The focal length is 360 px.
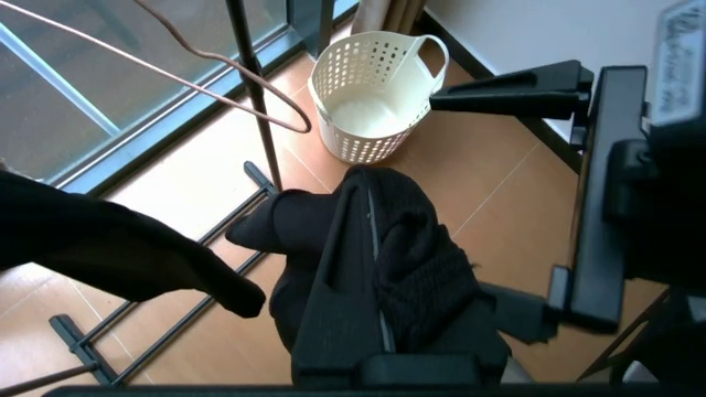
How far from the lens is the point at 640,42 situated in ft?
3.415

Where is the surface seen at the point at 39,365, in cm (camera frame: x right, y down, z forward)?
(-90.9, 49.7, 105.1)

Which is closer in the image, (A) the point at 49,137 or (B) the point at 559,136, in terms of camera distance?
(A) the point at 49,137

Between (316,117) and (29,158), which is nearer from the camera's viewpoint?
(29,158)

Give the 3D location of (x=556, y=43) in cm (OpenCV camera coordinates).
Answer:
(71.3, -52.7, 122.0)

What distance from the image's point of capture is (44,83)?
2.869ft

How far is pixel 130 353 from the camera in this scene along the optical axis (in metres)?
1.091

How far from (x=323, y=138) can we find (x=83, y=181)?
2.600 ft

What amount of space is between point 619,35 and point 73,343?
1.870 metres

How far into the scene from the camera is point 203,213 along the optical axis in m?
1.232

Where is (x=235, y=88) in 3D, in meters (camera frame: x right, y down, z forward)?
(-0.415, -0.401, 1.323)

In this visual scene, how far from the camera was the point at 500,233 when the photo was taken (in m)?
1.371

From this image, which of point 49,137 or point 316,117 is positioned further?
point 316,117

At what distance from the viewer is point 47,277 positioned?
1.115 meters

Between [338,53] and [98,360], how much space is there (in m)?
1.202

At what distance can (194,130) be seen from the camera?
130.5 centimetres

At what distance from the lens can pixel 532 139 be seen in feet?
4.968

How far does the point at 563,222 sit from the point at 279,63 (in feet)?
4.224

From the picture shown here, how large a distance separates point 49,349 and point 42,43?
865 mm

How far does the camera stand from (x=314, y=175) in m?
1.331

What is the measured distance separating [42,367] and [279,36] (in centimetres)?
133.9
